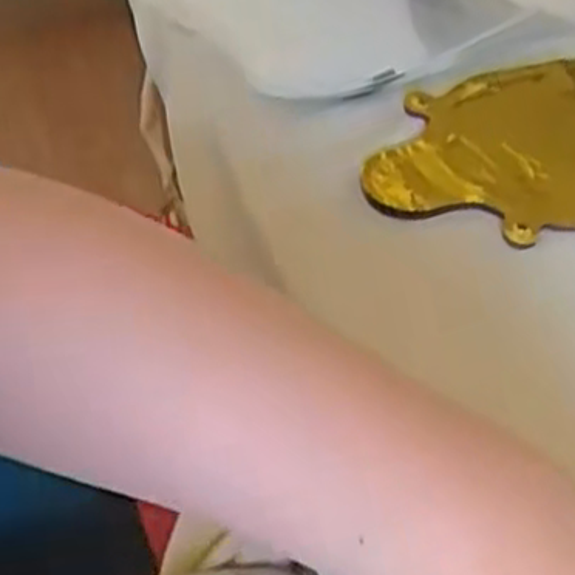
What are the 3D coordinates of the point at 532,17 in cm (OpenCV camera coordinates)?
(13.4, -14.8, 53.5)

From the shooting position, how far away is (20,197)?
13.42 inches

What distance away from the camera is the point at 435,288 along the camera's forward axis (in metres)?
0.400

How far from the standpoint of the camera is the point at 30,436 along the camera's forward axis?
33.3cm

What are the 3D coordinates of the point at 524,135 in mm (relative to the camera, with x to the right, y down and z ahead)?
(110, -71, 456)

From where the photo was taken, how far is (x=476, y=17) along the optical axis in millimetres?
548

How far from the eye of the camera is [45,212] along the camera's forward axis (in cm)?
33.8

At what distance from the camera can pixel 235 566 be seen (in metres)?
0.608

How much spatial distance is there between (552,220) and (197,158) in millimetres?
216

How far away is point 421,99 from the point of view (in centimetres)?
47.2

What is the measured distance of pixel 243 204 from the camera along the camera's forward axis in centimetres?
43.3

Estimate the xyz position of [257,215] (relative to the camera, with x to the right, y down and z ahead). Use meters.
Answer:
(-0.012, -0.031, 0.426)

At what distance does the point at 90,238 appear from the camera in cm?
33.3
